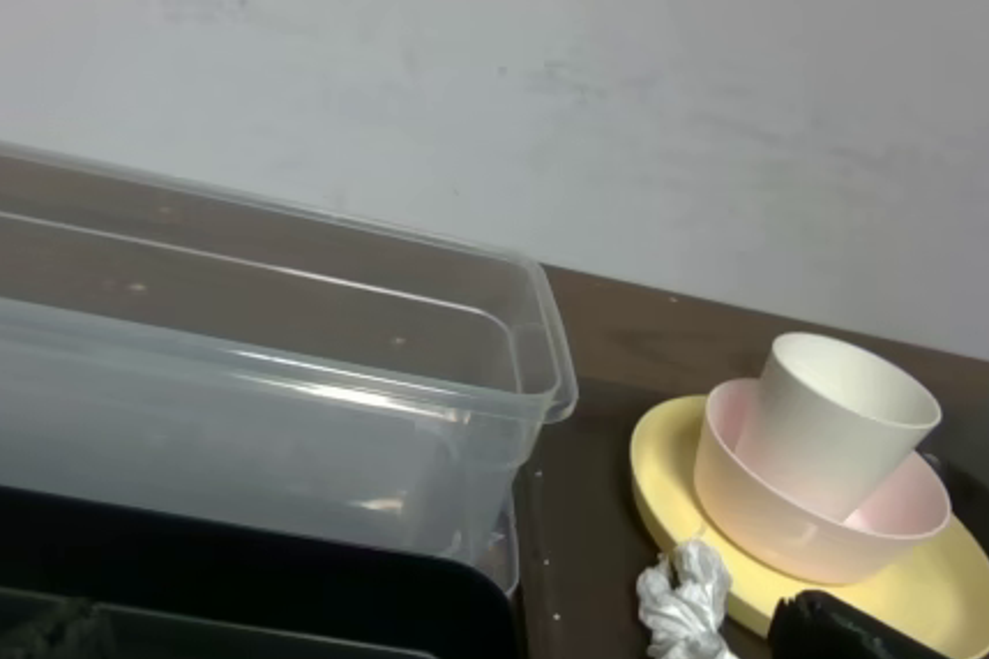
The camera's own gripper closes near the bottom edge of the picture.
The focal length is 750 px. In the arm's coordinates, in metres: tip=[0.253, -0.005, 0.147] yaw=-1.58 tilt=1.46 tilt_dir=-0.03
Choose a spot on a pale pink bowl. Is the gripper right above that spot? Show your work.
Pale pink bowl: pixel (814, 547)
Where the gripper would land: below the picture
Error right in the picture ≈ 0.203 m
Error up in the picture ≈ 0.179 m
Picture right, in the arm's axes = (cos(yaw), sin(yaw)) = (cos(-1.58), sin(-1.58)) = (-0.009, -1.000)
Picture up, in the arm's axes = (-sin(yaw), cos(yaw)) = (1.000, -0.009)
Move = error right × picture right + error up × picture up = 0.203 × (-0.009, -1.000) + 0.179 × (1.000, -0.009) = (0.177, -0.205) m
Goal = tip + move = (0.253, -0.005) + (0.177, -0.205) = (0.430, -0.210) m
Length of the move = √(0.177² + (-0.205)²) = 0.271 m
Lined up (within 0.02 m)? 0.271 ≥ 0.02, so no
